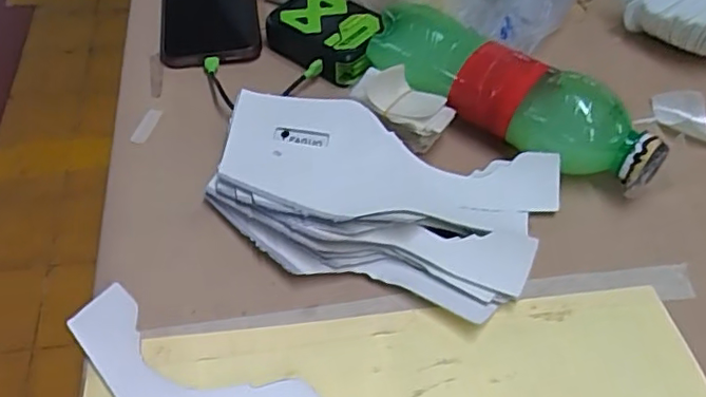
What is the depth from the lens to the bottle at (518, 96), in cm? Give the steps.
Edge pixels: (379, 30), (660, 165)
Real size across the view ~ 21.0 cm
Size in the image = sqrt((660 - 379)**2 + (165 - 30)**2) = 312 px
Focal length ~ 630 px
Distance = focal length * real size / size in the image = 630 * 21.0 / 312 = 42.4 cm
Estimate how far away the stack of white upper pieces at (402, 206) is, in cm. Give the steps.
Edge pixels: (219, 159), (538, 246)
Real size across the view ~ 20.2 cm
Size in the image = sqrt((538 - 219)**2 + (246 - 159)**2) = 331 px
Distance = focal length * real size / size in the image = 630 * 20.2 / 331 = 38.4 cm
